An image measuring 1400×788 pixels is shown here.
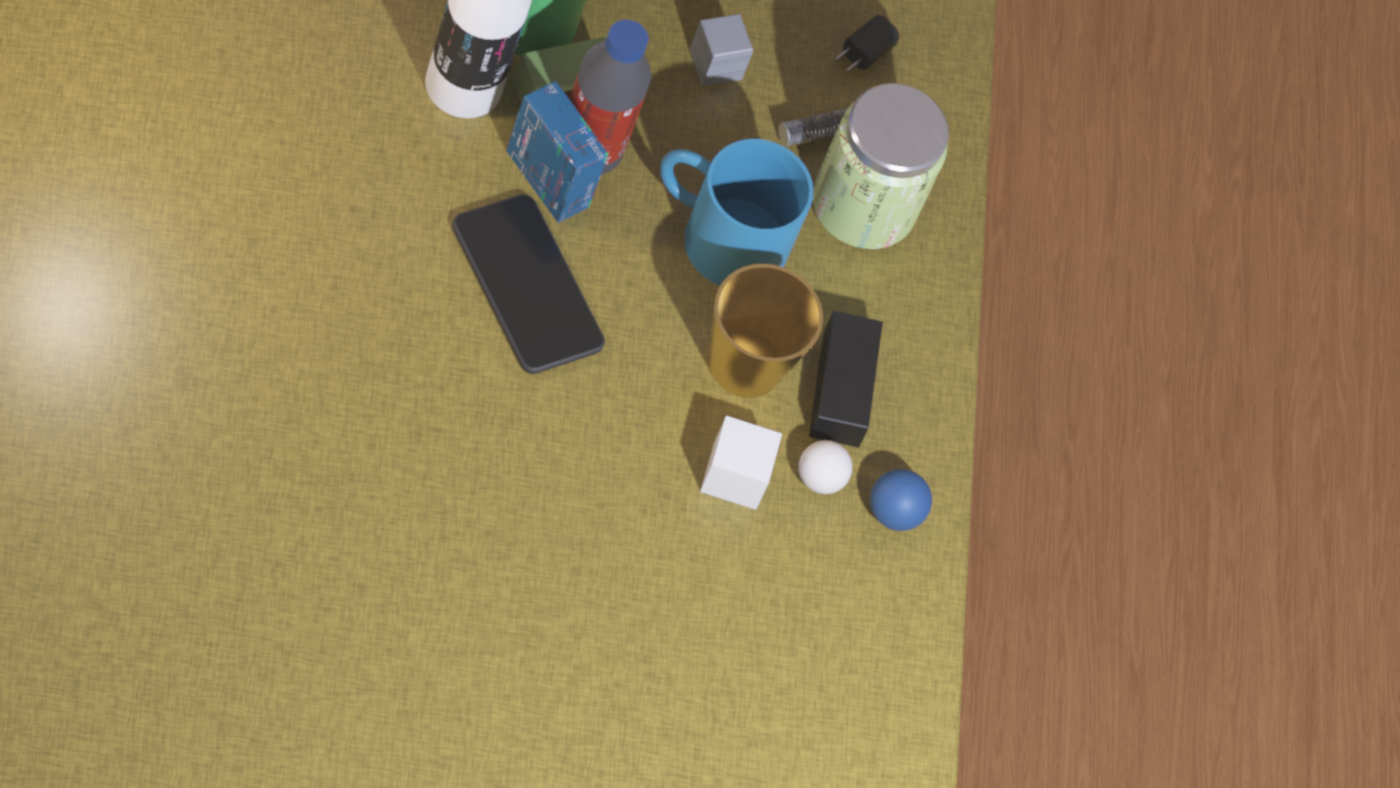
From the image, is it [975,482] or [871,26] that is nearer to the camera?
[871,26]

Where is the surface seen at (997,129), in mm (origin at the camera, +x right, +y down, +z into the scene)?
(288, -256, 4823)

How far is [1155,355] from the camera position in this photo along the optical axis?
4739 millimetres

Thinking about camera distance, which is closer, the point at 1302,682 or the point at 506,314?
the point at 506,314

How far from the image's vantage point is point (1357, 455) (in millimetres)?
4731

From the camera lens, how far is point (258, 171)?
3.756 metres

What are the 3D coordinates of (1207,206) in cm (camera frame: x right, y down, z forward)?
(49.3, -18.2, 483.0)

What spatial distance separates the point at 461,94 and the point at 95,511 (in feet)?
1.463

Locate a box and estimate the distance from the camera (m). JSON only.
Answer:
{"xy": [846, 379], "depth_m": 3.734}

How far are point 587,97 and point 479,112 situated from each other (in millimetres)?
118

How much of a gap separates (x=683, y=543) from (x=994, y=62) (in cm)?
129.1

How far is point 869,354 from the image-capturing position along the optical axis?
147.58 inches

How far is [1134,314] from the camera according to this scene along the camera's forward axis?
475.5 cm

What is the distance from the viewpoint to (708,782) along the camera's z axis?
3.593 metres

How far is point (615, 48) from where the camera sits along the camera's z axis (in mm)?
3681

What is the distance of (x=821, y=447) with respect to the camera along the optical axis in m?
3.699

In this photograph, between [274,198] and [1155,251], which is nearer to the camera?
[274,198]

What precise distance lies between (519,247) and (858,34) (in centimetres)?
33.8
